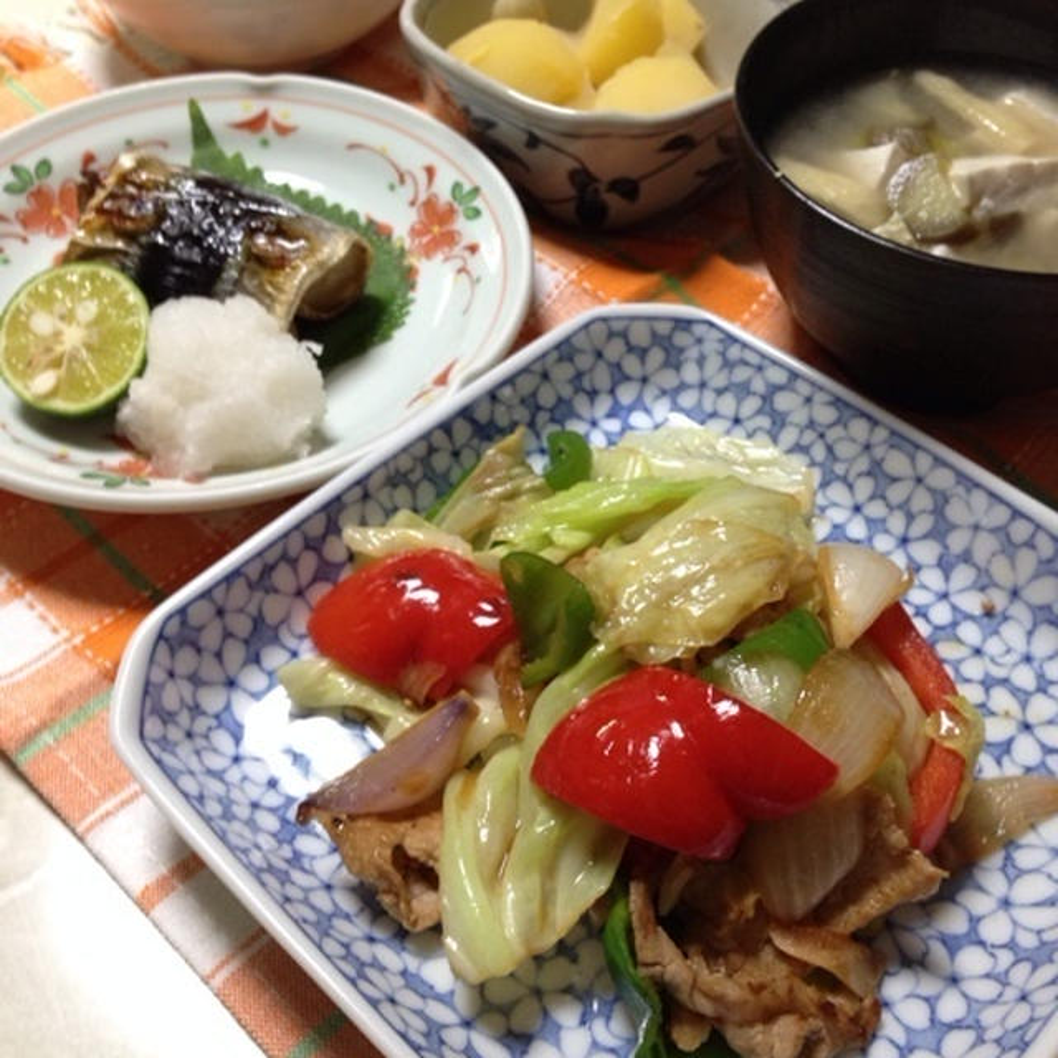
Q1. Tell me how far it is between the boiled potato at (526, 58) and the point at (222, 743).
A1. 24.2 cm

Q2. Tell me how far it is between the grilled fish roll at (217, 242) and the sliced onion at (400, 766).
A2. 20.0 cm

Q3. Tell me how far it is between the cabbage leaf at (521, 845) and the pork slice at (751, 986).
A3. 5.4 cm

